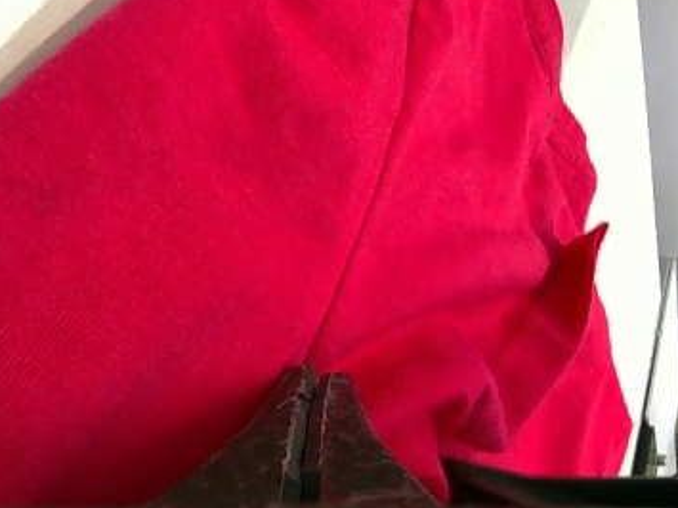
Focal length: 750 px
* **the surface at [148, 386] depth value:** 10.8 centimeters
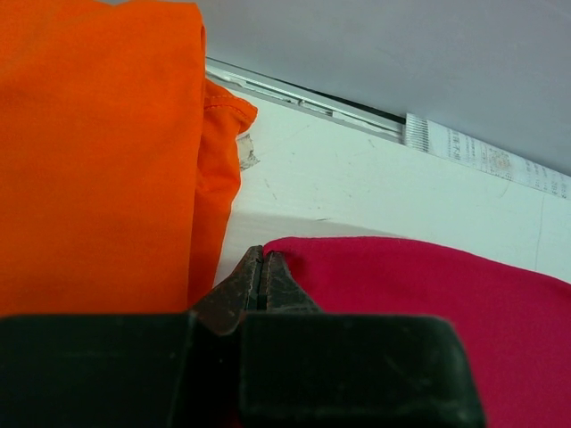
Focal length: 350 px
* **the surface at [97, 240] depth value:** 14.7 centimeters
